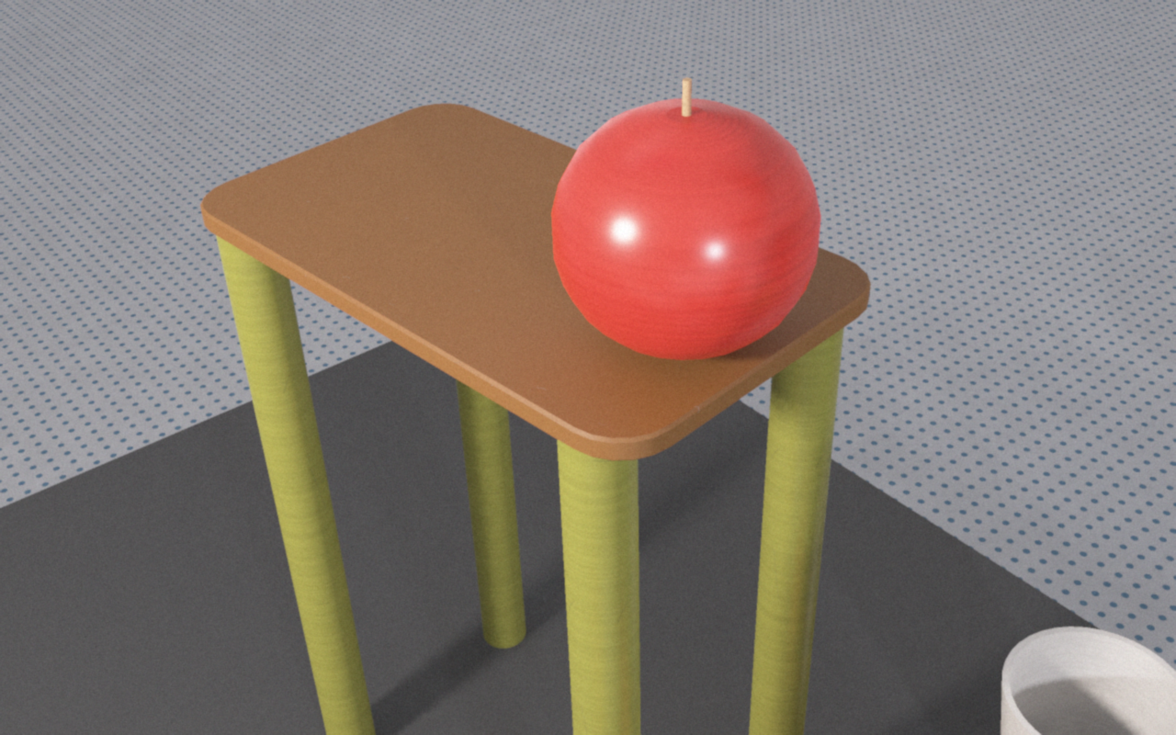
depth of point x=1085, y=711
59.4 cm
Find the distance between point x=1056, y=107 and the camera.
290.4 cm
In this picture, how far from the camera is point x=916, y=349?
213.0 cm
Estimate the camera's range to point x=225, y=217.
46.8 cm
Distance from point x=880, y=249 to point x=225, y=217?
206.0 cm
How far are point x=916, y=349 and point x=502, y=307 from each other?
181.2 cm
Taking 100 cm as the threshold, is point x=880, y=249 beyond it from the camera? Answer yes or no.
Yes
